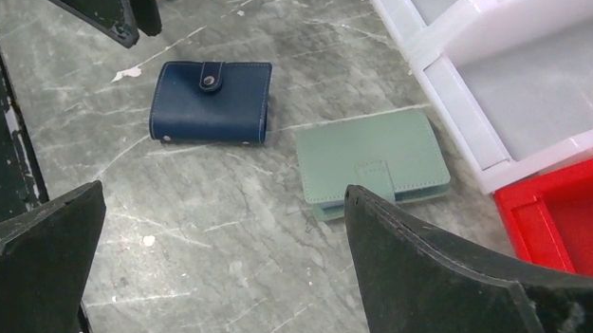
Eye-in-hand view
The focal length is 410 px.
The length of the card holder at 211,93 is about 10.4 cm.
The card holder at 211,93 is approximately 7.4 cm in width.
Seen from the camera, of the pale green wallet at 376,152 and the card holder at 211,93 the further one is the card holder.
